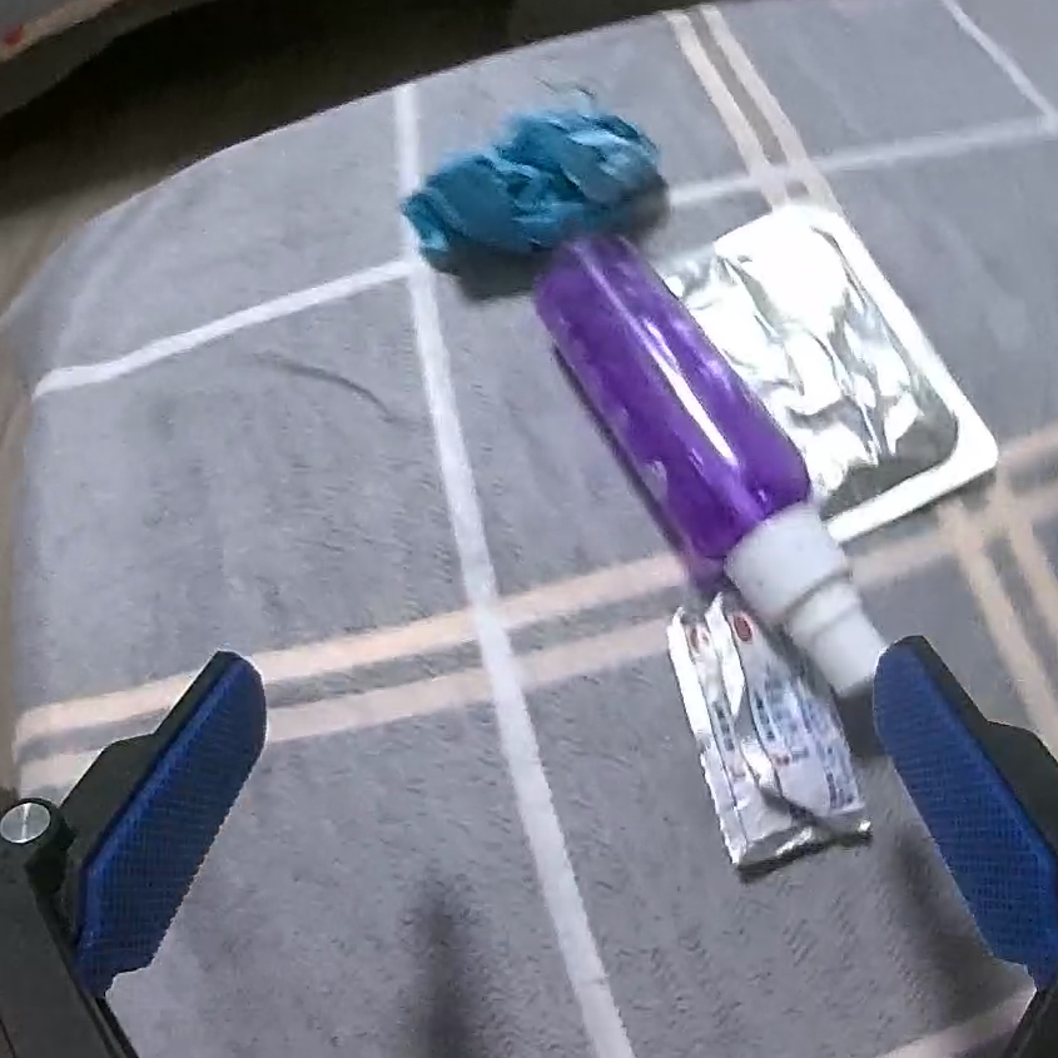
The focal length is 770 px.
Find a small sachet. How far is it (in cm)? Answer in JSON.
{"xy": [770, 743], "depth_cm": 14.5}
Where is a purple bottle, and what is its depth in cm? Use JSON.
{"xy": [667, 410], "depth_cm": 16.8}
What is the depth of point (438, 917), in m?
0.142
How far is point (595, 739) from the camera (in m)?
0.159
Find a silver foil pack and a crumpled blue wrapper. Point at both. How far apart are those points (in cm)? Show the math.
Silver foil pack: at (860, 353), depth ≈ 18.9 cm
Crumpled blue wrapper: at (527, 195), depth ≈ 21.8 cm
Offset in the image plane ≈ 10.0 cm
Depth offset = 21.8 - 18.9 = 2.9 cm
Total distance = √(offset in the image plane² + depth offset²) = √(10.0² + 2.9²) = 10.4 cm
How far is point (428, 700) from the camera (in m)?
0.168
